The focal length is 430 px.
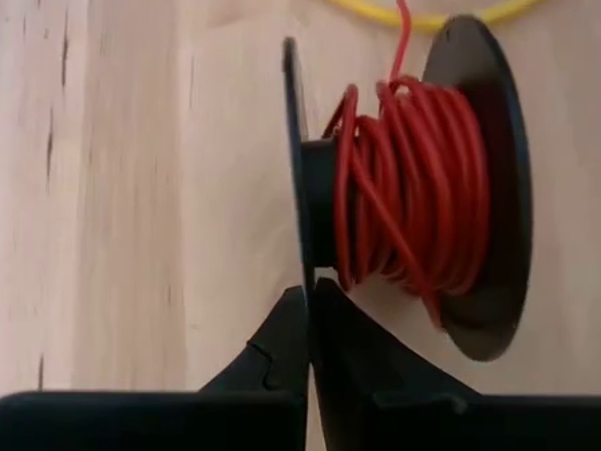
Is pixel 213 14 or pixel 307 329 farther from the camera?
pixel 213 14

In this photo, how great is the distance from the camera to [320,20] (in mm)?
145

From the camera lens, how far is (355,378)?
6.5 cm

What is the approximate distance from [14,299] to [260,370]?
13.2cm

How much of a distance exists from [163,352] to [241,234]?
0.143 ft

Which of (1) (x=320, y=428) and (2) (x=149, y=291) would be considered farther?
(2) (x=149, y=291)

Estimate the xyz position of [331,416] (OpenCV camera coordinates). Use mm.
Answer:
(6, 36, 82)

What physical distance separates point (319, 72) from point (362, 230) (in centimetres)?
7.5

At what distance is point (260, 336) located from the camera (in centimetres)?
7.4

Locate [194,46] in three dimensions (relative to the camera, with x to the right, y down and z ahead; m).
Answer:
(-0.039, -0.065, 0.156)

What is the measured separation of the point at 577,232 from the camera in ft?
0.370

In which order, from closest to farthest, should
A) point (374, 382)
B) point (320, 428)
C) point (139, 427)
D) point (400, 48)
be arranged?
point (139, 427)
point (374, 382)
point (320, 428)
point (400, 48)

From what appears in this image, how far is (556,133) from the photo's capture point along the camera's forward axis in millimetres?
120

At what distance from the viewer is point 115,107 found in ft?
0.519

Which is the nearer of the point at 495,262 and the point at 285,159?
the point at 495,262

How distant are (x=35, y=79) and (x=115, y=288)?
100mm

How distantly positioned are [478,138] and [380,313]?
0.056 meters

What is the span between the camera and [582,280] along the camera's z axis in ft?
0.360

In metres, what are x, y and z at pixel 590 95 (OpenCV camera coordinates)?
(0.077, -0.034, 0.120)

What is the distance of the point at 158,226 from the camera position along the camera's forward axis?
0.142 m

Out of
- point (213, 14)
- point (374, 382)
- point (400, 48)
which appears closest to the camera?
point (374, 382)

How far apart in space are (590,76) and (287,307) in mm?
103

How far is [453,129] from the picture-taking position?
8.2 centimetres
